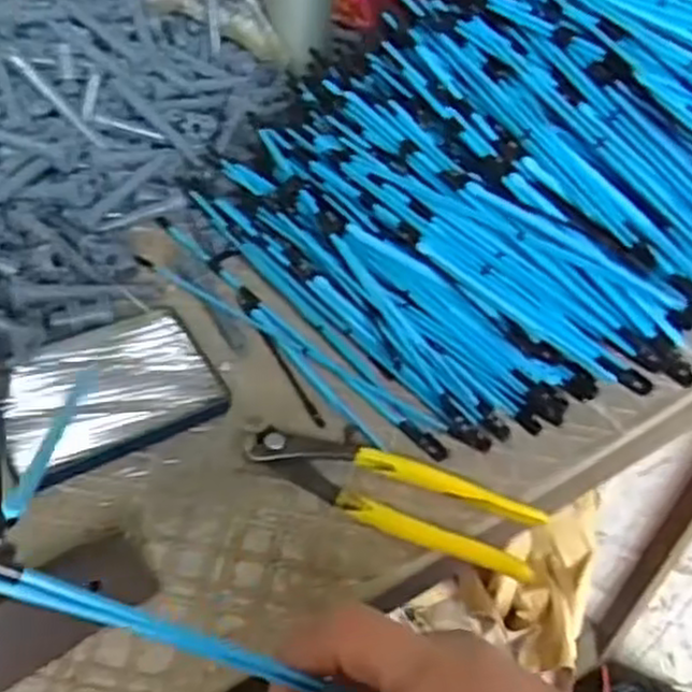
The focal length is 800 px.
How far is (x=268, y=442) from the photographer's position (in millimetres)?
446

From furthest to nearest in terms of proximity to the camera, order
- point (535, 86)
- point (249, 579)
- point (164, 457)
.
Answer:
point (535, 86)
point (164, 457)
point (249, 579)

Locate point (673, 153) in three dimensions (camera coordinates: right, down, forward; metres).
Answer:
(0.188, -0.111, 0.457)

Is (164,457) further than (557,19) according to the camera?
No

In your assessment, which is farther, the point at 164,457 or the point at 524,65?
the point at 524,65

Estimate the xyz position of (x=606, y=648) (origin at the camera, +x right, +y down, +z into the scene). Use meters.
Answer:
(0.344, 0.399, 1.036)

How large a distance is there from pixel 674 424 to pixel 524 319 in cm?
13.0

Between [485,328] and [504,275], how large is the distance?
0.115 feet

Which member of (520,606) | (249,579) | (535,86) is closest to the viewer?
(249,579)

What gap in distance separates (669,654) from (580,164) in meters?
0.723

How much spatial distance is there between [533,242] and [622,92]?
10.5 cm

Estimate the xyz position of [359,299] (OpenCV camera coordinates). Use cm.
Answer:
(0.9, -3.0, 52.1)

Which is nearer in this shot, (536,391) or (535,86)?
(536,391)

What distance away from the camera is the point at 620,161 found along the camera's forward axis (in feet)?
1.551

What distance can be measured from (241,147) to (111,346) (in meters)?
0.236

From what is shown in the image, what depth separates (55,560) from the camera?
393 millimetres

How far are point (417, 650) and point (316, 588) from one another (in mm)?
157

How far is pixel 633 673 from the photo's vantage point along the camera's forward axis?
39.68 inches

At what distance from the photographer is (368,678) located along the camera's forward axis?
0.248m

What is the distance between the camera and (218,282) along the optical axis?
550mm

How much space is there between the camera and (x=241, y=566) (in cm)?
40.6

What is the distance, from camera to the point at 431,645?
24.6cm

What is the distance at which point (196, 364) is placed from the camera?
0.493 m
